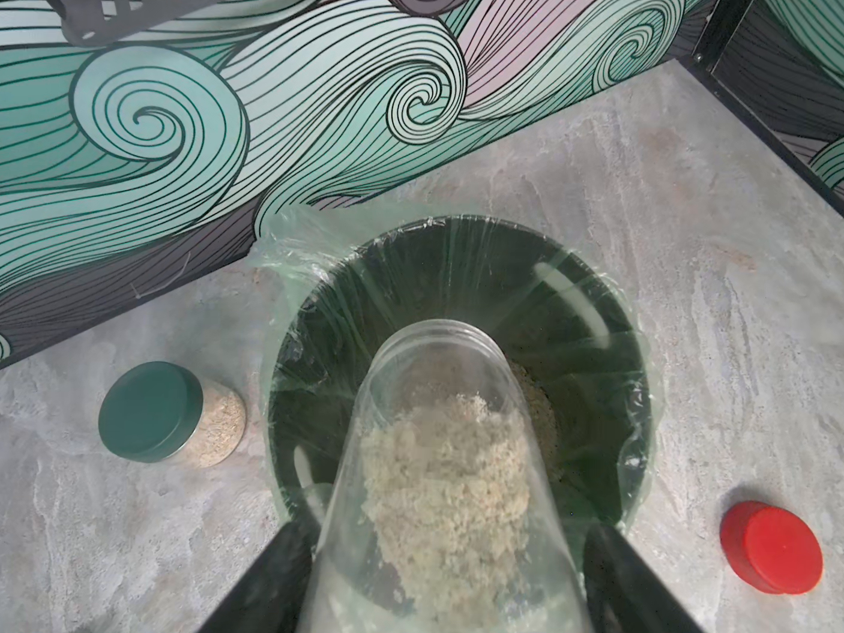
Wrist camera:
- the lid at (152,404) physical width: 8.7 cm
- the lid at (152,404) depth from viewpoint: 36.0 cm
